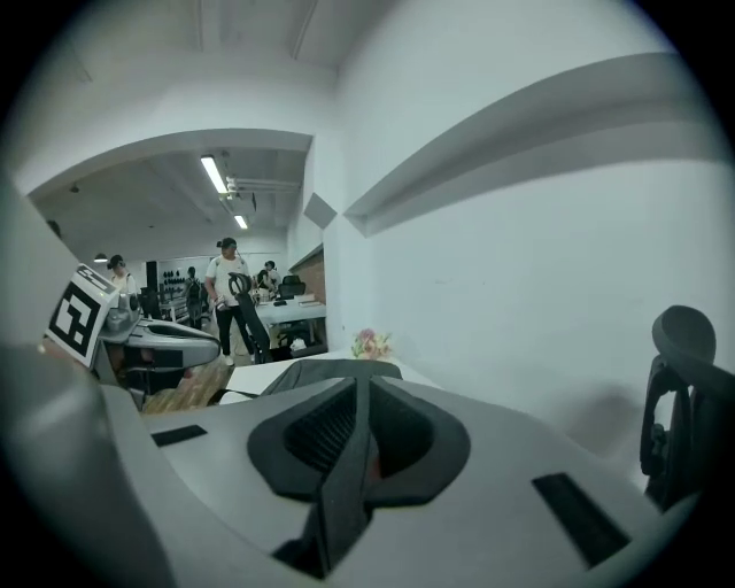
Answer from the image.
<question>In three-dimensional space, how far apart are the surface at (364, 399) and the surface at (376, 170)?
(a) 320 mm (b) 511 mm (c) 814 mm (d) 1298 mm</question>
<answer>(c) 814 mm</answer>
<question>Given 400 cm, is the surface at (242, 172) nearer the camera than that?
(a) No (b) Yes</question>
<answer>(b) Yes</answer>
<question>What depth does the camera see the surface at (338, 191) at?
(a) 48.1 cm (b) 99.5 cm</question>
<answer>(b) 99.5 cm</answer>
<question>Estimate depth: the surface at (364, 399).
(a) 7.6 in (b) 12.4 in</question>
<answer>(b) 12.4 in</answer>
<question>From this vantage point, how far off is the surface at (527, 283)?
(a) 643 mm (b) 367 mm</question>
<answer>(b) 367 mm</answer>
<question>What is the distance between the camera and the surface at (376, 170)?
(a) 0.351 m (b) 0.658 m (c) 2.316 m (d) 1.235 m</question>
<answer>(b) 0.658 m</answer>
